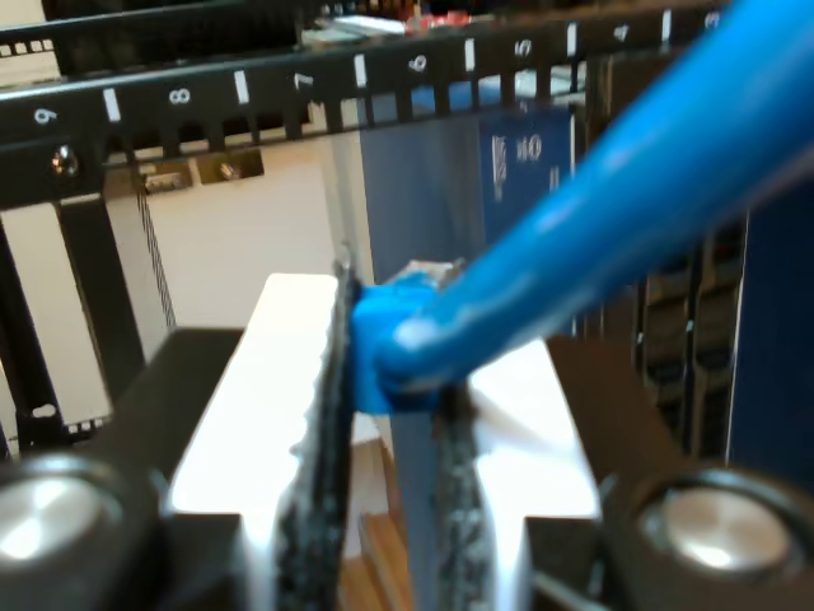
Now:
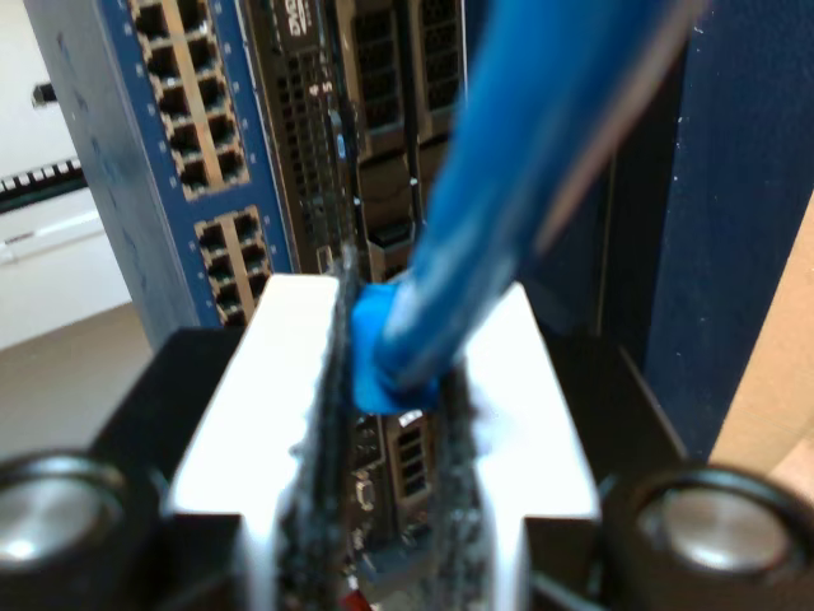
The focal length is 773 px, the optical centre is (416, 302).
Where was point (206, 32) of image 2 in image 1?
hidden
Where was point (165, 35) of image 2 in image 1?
hidden
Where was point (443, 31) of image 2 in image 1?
[714, 405]
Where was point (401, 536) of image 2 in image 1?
out of view
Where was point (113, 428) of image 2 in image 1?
on the gripper
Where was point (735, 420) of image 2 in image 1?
out of view
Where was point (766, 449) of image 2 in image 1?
out of view
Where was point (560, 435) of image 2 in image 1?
on the gripper
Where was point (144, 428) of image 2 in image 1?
on the gripper
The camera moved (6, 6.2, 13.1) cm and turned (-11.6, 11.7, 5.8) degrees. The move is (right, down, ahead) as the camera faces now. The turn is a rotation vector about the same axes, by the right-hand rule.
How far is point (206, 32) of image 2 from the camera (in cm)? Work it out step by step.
In image 1: hidden, so can't triangulate
Estimated depth ≈ 26.6 cm
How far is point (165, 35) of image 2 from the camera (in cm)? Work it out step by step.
In image 1: hidden, so can't triangulate
Estimated depth ≈ 26.1 cm
